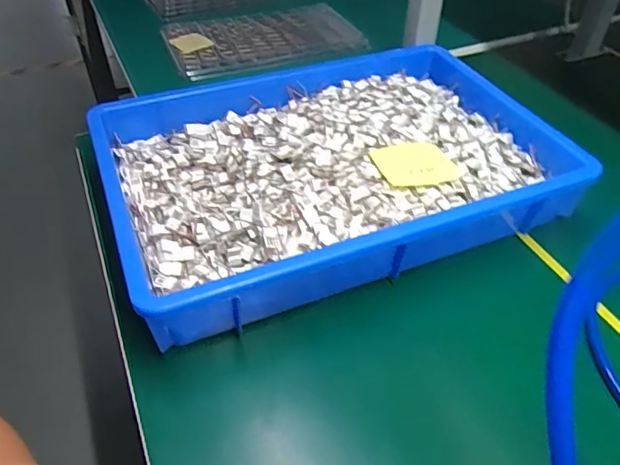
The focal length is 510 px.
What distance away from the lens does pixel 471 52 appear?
31.95 inches

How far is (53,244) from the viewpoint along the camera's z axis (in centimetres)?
193.9

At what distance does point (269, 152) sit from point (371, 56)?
0.20 m

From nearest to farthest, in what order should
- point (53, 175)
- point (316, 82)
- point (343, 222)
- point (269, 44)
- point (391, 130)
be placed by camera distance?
point (343, 222), point (391, 130), point (316, 82), point (269, 44), point (53, 175)

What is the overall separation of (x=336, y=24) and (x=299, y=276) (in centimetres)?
64.3

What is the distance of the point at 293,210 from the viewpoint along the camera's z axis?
472 mm

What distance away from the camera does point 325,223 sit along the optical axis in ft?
1.53

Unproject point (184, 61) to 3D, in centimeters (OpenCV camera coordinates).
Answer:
(-17.8, -24.2, 72.1)

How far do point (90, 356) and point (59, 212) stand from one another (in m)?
0.58

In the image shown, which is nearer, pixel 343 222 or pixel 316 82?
pixel 343 222

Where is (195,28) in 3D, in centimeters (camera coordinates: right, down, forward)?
(-18.1, -32.2, 80.2)

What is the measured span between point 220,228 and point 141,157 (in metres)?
0.15

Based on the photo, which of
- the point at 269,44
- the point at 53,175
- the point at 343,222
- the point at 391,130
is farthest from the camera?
the point at 53,175

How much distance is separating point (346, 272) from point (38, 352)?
77.71 inches

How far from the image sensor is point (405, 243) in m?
0.42

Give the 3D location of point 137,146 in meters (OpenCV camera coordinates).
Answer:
(-0.185, -0.092, 0.546)

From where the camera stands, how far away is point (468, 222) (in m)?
0.45

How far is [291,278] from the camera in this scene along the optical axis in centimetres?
39.1

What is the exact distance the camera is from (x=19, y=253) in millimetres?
1929

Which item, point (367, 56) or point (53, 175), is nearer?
point (367, 56)

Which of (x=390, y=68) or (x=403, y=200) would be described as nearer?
(x=403, y=200)

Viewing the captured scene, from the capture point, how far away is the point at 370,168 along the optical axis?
1.656 ft

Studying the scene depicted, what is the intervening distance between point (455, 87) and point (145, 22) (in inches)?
26.51
